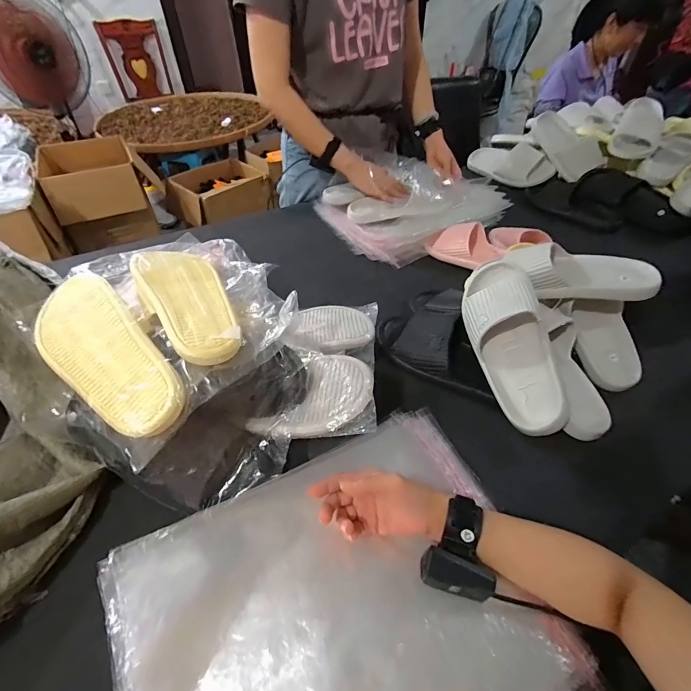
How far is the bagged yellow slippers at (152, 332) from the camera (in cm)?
46.7
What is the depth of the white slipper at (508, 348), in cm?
52.3
